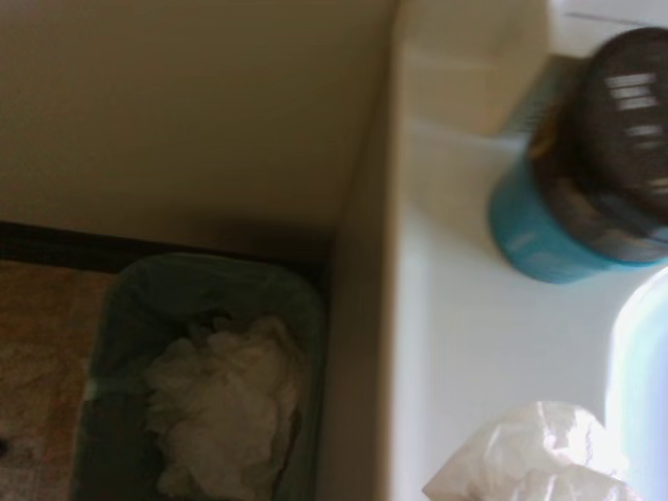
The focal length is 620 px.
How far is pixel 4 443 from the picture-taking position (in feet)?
3.547

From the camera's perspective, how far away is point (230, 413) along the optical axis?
889mm

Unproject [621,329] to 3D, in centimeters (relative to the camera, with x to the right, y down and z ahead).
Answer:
(14.3, 3.9, 32.3)

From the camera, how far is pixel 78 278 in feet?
3.772

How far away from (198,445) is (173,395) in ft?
0.262

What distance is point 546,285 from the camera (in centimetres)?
32.6

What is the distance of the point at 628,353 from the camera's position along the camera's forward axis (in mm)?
320

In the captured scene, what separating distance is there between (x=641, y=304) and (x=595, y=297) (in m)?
0.025

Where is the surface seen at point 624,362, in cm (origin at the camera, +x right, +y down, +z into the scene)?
(14.2, 5.5, 31.9)

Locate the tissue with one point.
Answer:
[538, 454]

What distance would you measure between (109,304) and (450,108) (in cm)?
59.3

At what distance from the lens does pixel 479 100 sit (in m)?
0.356

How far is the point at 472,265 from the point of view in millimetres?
325

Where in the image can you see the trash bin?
(199, 387)

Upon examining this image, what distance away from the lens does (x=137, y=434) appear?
887 millimetres

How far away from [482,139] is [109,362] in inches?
25.61
